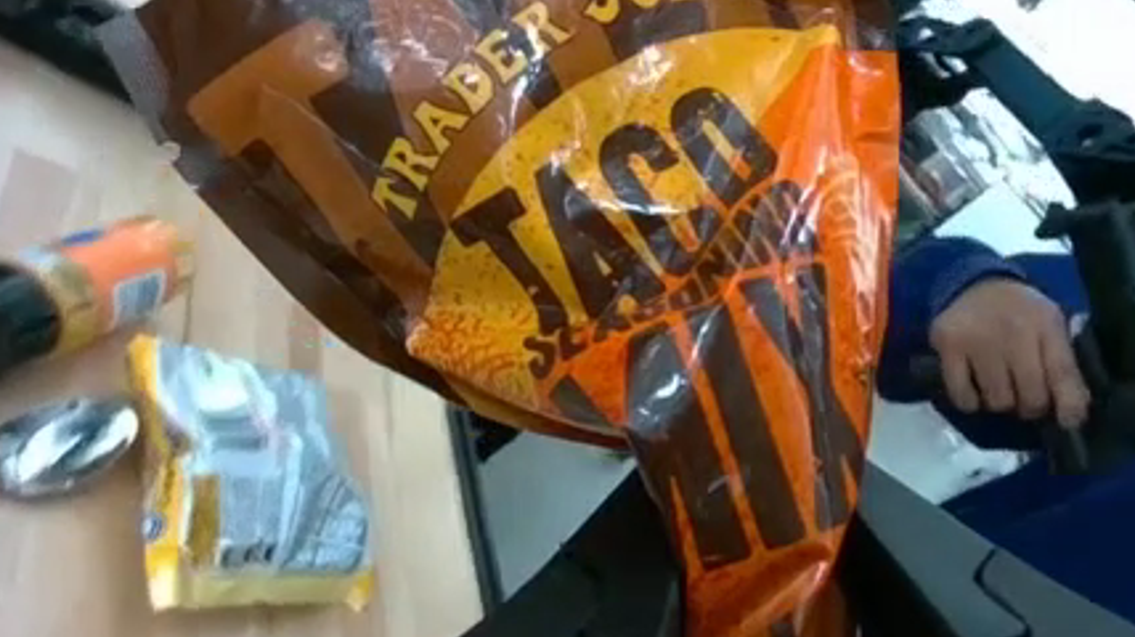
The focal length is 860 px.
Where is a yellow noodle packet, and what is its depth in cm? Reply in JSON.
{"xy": [255, 518], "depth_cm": 36.9}
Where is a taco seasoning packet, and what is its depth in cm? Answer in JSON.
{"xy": [510, 75], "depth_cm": 8.1}
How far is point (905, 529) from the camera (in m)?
0.079
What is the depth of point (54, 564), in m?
0.334
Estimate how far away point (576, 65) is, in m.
0.082
